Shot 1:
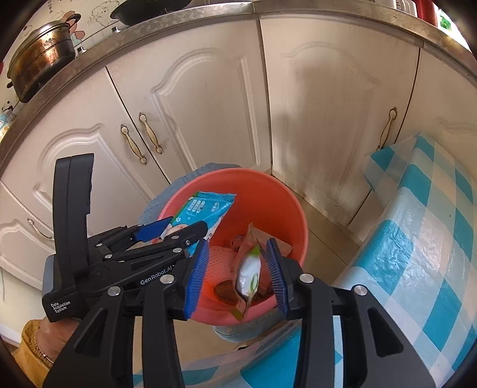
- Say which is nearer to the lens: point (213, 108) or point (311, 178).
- Point (213, 108).
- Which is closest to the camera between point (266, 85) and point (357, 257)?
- Point (357, 257).
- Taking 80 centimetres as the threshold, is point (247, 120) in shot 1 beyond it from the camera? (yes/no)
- No.
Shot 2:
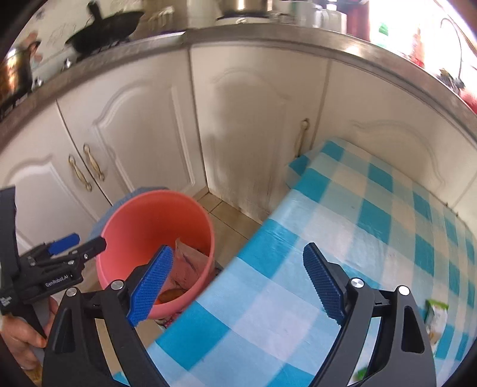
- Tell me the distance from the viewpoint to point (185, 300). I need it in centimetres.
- 20.5 centimetres.
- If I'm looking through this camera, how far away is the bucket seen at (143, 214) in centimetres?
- 33.4 centimetres.
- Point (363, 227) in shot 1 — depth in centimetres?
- 52.1 centimetres.
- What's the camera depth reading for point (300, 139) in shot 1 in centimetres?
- 55.8 centimetres.
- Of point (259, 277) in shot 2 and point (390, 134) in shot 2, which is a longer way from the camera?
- Point (390, 134) in shot 2.
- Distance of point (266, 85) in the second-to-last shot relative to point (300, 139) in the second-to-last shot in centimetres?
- 21.3 centimetres.
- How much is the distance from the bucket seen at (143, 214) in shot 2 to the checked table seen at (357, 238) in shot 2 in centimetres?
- 36.7 centimetres.
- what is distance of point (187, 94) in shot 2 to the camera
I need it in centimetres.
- 52.6 centimetres.
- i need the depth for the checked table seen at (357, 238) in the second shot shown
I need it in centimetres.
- 17.8 centimetres.
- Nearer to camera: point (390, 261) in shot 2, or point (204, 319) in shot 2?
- Point (204, 319) in shot 2.
